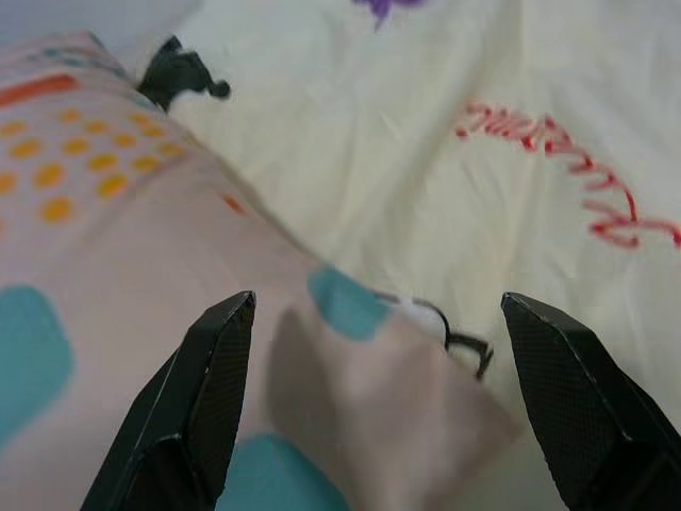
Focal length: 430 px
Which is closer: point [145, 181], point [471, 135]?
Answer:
The closer one is point [145, 181].
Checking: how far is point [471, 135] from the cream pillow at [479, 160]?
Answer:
I get 24 mm.
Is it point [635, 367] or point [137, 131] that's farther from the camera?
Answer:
The more distant is point [137, 131].
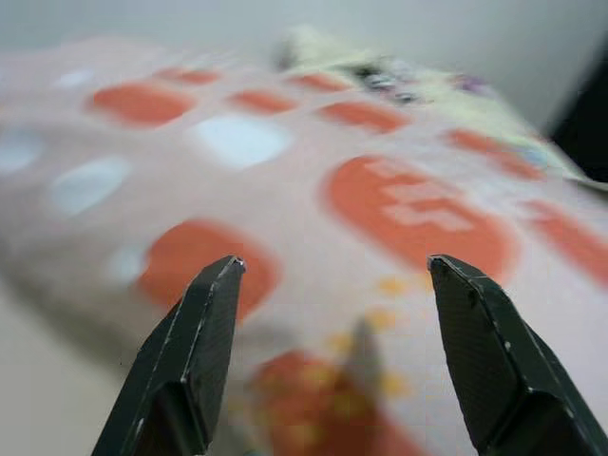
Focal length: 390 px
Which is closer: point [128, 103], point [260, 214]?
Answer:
The closer one is point [260, 214].
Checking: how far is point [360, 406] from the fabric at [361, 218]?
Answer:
I get 84 mm.
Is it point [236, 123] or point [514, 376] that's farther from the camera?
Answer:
The more distant is point [236, 123].
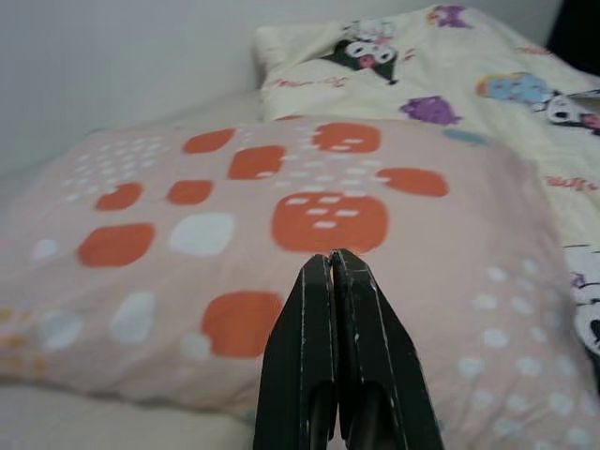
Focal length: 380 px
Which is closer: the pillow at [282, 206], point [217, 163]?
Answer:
The closer one is the pillow at [282, 206].
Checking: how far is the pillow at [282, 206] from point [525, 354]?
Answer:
I get 208 mm.
